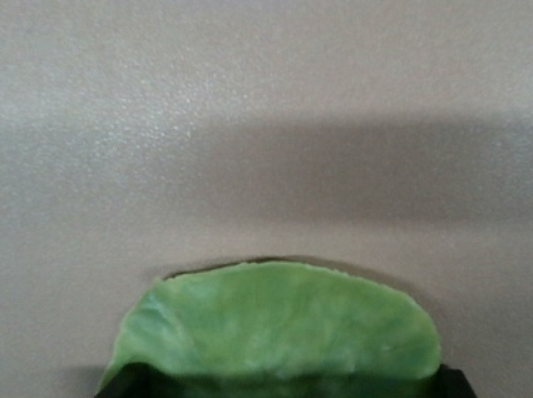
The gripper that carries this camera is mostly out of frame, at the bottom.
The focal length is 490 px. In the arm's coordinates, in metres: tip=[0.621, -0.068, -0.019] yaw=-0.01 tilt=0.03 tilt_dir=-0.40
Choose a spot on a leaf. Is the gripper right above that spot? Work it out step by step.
Leaf: at (277, 336)
Where the gripper would land: (294, 392)
Gap right in the image: about -0.003 m
Gap up in the image: about 0.028 m
Image right, in the arm's axes = (cos(yaw), sin(yaw)) = (cos(-0.01), sin(-0.01)) = (1.000, -0.010)
Image up, in the arm's axes = (-sin(yaw), cos(yaw)) = (0.010, 1.000)
Move = gap right * image right + gap up * image up = -0.003 * (1.000, -0.010) + 0.028 * (0.010, 1.000) = (-0.003, 0.028) m
Goal = tip + move = (0.621, -0.068) + (-0.003, 0.028) = (0.618, -0.040) m
Distance to move = sqrt((-0.003)^2 + 0.028^2) = 0.028 m
Lined up (within 0.02 m)? 0.028 >= 0.02, so no
